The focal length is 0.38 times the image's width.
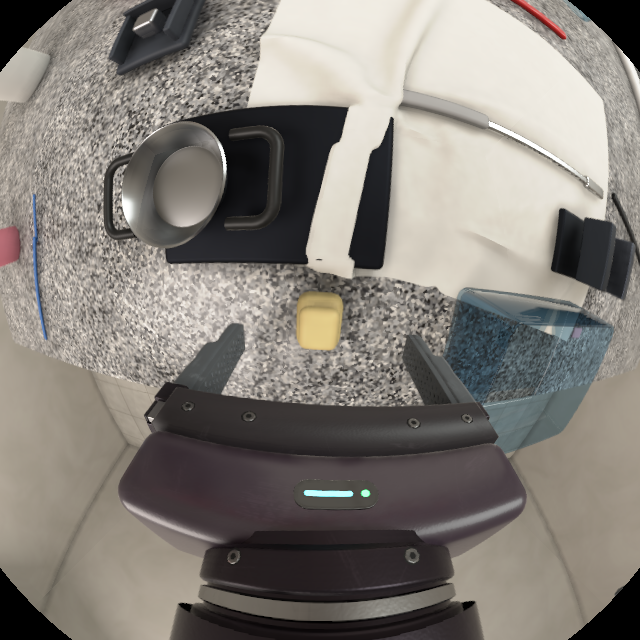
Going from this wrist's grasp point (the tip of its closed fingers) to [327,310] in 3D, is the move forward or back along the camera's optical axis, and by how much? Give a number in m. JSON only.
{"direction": "forward", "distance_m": 0.028}

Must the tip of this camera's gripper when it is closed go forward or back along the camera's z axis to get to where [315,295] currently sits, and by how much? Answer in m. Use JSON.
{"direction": "forward", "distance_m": 0.040}

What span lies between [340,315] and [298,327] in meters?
0.038

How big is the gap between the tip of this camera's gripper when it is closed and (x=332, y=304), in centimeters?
4.6

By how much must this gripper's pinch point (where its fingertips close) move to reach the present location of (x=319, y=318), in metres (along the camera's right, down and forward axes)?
(-0.004, -0.016, 0.027)

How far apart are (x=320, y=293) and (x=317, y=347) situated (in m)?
0.046

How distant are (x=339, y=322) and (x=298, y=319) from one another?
0.035 meters

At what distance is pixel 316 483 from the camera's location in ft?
0.154

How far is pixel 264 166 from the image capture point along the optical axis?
162 millimetres

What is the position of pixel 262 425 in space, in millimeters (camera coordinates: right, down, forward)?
(-16, 30, 64)

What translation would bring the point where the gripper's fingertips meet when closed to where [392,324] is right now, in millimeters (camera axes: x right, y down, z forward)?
(68, -11, 70)

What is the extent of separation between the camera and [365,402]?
273mm

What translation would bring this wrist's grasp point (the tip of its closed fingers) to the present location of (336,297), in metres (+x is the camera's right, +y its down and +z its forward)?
(0.010, -0.034, 0.041)

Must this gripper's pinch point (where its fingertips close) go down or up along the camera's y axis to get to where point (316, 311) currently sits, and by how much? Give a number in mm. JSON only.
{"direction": "up", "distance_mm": 22}

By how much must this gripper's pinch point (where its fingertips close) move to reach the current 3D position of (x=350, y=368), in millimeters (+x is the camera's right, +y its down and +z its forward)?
(29, 36, 91)

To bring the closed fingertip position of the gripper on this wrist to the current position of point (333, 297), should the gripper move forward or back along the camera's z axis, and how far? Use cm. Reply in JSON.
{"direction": "forward", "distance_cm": 4.0}

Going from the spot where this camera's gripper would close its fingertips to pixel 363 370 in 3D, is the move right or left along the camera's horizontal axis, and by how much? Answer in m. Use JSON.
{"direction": "right", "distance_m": 0.043}

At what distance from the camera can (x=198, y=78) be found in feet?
0.434

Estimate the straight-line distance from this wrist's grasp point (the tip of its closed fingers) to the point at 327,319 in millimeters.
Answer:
32

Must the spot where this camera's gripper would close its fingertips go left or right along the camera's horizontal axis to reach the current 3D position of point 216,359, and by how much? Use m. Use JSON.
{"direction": "left", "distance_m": 0.057}
